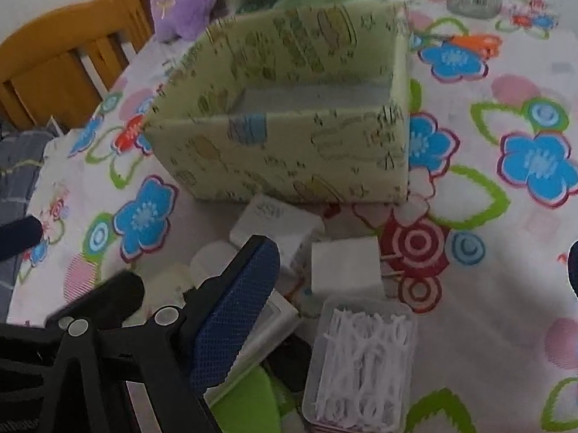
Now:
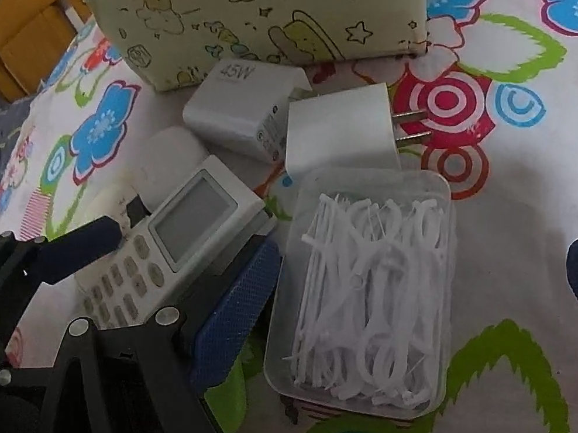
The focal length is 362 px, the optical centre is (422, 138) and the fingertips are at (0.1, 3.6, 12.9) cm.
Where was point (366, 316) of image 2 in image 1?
[360, 382]
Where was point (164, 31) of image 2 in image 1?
[210, 169]
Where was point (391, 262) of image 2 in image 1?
[376, 352]
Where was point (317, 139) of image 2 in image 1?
[332, 275]
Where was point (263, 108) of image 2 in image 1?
[293, 245]
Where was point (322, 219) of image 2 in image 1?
[334, 324]
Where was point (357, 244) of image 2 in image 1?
[356, 340]
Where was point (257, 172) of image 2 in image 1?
[287, 282]
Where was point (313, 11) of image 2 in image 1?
[326, 176]
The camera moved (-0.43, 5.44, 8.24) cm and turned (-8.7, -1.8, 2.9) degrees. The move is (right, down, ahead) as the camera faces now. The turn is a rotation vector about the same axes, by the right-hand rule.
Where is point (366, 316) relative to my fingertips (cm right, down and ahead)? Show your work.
In image 1: (360, 382)
Lens distortion: too large to triangulate
Depth by eye: about 11.2 cm
Right of the camera: about -1.9 cm
Down from the camera: about 6.1 cm
Offset = (right, down, depth) - fingertips = (-1.9, 6.1, 11.2) - (0.1, 3.6, 12.9) = (-2.0, 2.5, -1.7) cm
Between the fingers? no
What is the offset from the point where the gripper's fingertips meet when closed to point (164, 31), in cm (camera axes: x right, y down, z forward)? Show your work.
In image 1: (210, 169)
Lens distortion: too large to triangulate
Depth by eye: about 15.9 cm
Right of the camera: about -14.6 cm
Down from the camera: about -6.1 cm
Offset = (right, down, depth) - fingertips = (-14.6, -6.1, 15.9) - (0.1, 3.6, 12.9) = (-14.7, -9.7, 3.0) cm
Between the fingers? no
